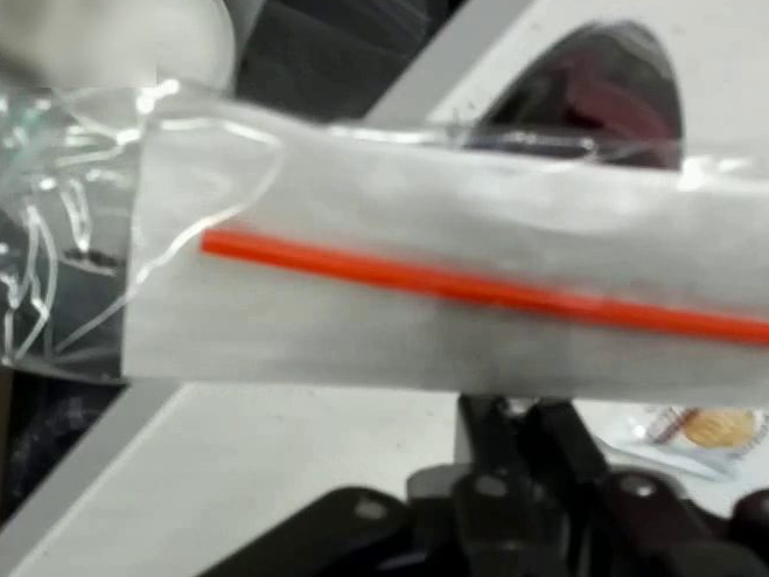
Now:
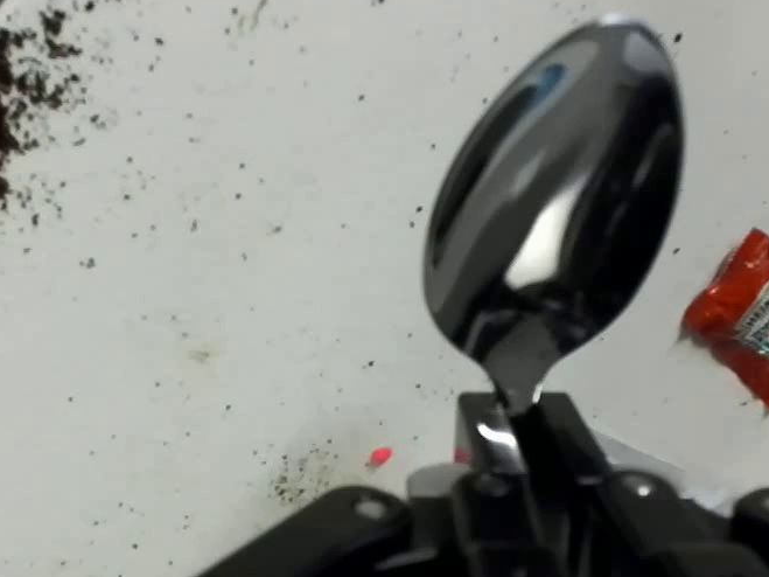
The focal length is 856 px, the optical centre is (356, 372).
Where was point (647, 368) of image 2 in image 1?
out of view
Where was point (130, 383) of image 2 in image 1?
hidden
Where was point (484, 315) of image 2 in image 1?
moved
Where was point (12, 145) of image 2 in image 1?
hidden
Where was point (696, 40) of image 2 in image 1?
out of view
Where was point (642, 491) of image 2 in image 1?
on the gripper
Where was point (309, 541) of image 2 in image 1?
on the gripper
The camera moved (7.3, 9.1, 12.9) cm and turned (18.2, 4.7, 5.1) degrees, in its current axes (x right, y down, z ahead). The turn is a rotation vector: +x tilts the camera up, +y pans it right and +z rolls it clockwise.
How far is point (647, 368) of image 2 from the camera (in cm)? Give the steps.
In image 1: out of view, so can't triangulate
Depth by eye ≈ 28.8 cm
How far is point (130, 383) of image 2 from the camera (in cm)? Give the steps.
In image 1: hidden, so can't triangulate
Depth by eye ≈ 22.6 cm
